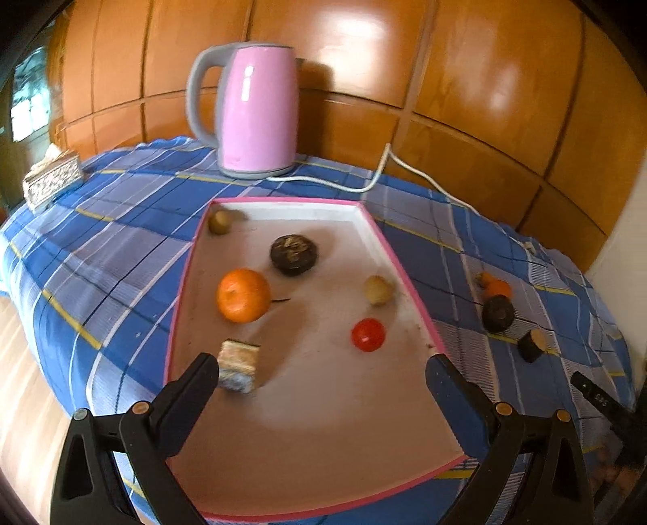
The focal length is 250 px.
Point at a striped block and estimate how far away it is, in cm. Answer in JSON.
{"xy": [238, 365], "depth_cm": 13.3}
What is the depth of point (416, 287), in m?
0.264
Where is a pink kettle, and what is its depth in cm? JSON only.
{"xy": [259, 109], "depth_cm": 30.8}
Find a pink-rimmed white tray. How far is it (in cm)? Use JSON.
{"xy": [283, 200], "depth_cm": 28.7}
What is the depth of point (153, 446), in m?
0.045
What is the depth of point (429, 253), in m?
0.320
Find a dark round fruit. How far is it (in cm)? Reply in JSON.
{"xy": [293, 254], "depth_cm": 22.2}
